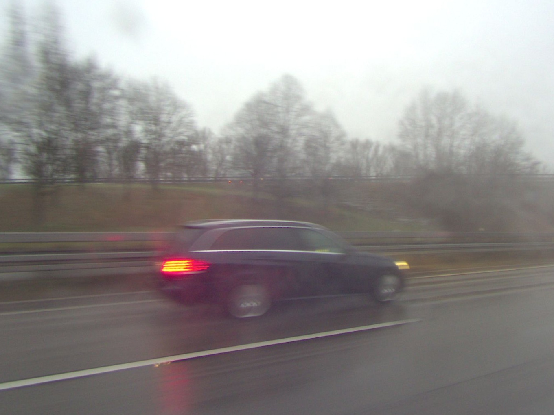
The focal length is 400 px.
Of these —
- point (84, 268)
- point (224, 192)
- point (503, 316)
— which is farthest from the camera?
point (224, 192)

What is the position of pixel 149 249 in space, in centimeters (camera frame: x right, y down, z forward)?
(-172, 55, 544)

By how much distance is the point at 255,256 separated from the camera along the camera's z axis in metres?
6.05

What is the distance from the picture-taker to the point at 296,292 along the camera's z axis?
6.46 meters

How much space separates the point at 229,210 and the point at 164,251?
3533cm

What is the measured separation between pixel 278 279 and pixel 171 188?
147 feet

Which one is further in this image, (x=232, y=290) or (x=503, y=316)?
(x=503, y=316)

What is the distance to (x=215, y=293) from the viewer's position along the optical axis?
225 inches

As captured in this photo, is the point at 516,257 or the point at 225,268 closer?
the point at 225,268

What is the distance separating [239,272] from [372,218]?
44.0 meters

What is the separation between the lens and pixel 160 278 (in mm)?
5378

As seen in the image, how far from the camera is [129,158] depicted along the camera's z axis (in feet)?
131

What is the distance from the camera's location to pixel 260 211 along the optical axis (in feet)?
140

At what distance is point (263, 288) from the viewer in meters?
6.09

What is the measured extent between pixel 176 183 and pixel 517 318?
5800cm

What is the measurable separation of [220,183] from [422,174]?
2962 centimetres

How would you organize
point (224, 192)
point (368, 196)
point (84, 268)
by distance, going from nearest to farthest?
point (84, 268) < point (224, 192) < point (368, 196)

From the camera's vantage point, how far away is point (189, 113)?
4.38ft

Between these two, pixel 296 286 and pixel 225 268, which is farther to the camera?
pixel 296 286

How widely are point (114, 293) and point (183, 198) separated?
123ft

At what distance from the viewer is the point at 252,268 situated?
19.6 ft

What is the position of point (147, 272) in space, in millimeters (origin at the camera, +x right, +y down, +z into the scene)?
(-1708, 821, 5288)

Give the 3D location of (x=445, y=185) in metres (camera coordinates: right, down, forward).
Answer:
(22.48, -2.90, 53.26)
